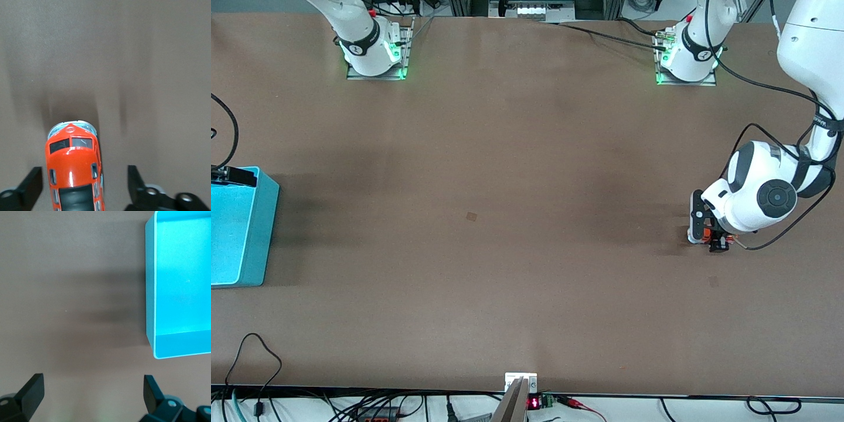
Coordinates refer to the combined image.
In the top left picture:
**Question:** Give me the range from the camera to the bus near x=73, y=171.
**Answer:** 13.3 centimeters

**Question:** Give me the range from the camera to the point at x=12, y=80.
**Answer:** 16.1 centimeters

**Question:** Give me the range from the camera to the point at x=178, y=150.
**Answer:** 20.6 centimeters

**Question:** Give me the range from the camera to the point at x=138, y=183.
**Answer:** 12.3 centimeters

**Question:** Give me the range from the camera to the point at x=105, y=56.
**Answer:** 17.3 centimeters

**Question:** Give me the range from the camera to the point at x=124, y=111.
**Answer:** 18.6 centimeters

